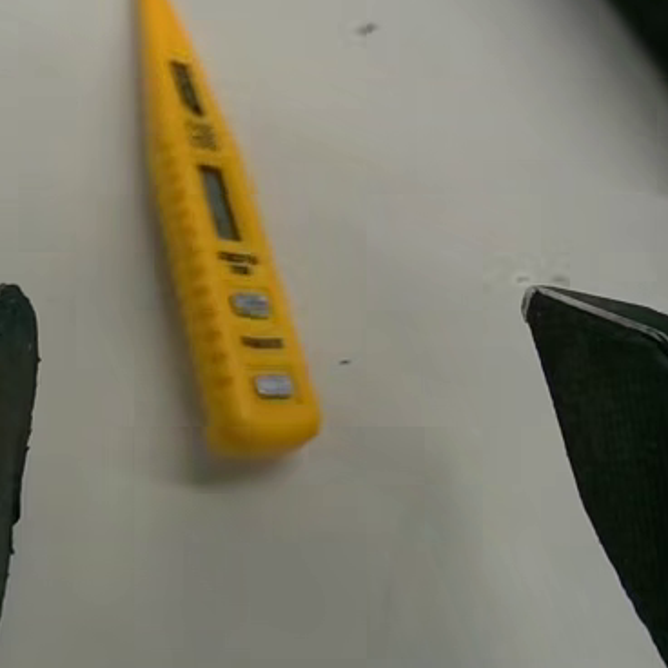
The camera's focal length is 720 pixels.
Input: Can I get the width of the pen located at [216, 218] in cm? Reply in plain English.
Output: That'd be about 1.8 cm.
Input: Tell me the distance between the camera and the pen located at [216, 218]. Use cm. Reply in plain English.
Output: Around 11.9 cm.
